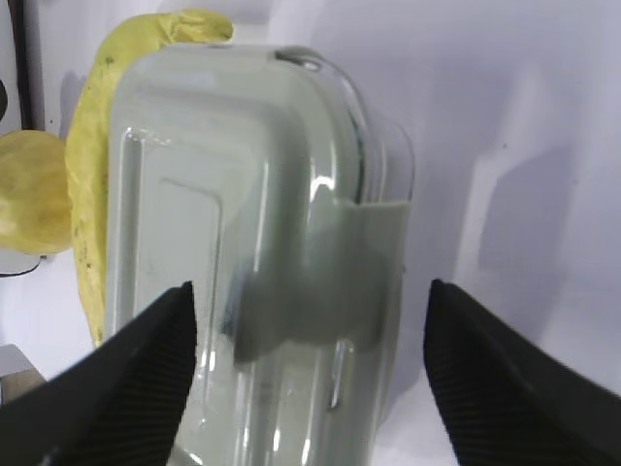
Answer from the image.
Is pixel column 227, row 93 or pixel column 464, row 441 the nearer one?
pixel column 464, row 441
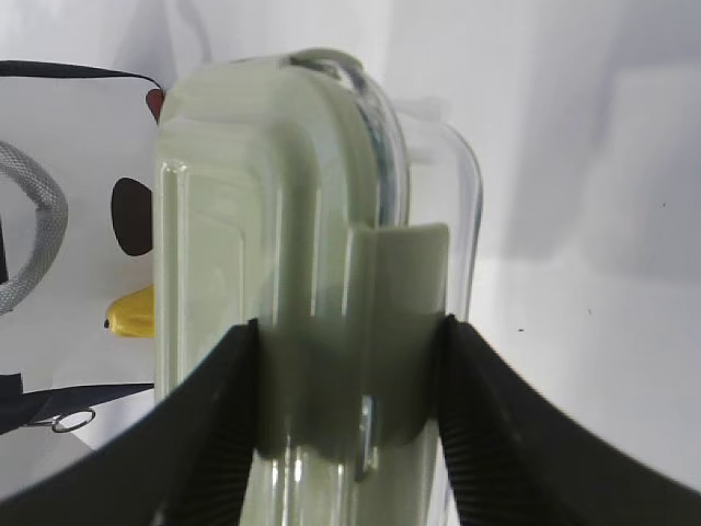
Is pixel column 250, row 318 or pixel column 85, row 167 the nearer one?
pixel column 250, row 318
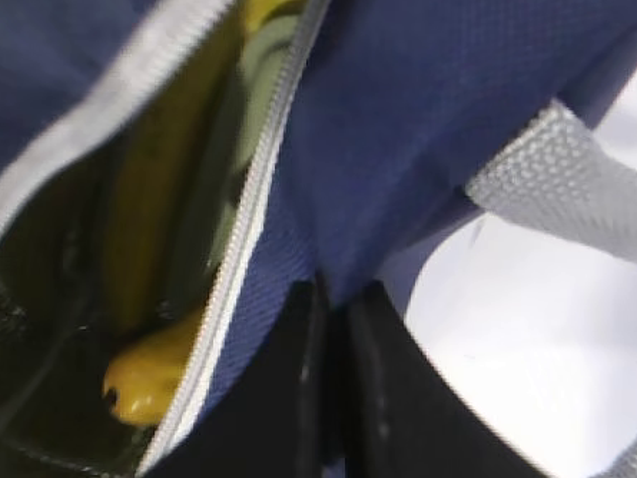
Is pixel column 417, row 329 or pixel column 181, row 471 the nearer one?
pixel column 181, row 471
